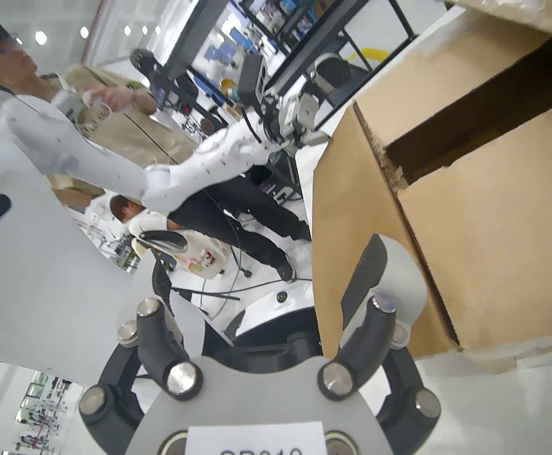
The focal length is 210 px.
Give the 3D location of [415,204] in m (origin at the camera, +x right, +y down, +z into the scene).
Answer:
(0.113, -0.021, 0.150)

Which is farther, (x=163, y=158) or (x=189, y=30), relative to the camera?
(x=163, y=158)

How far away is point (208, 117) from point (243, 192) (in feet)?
1.351

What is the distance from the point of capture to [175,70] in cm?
71.3

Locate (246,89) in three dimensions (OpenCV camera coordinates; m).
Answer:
(-0.025, -0.208, 0.299)

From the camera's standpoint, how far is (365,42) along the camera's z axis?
1.901 meters

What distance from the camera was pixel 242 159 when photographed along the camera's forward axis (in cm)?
49.8

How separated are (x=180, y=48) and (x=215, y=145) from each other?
1.387 ft

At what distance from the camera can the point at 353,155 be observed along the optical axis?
0.771 ft

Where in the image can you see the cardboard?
(344, 215)

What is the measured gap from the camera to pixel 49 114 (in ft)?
1.278

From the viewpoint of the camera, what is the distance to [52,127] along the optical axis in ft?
1.298

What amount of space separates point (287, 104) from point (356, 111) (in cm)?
14.5

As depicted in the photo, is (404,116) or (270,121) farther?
(270,121)

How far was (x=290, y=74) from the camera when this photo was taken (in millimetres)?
711

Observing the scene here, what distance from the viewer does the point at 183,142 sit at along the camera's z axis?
2.993 feet

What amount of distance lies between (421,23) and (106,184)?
237.1 centimetres

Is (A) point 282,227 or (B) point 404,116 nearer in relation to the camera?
(B) point 404,116
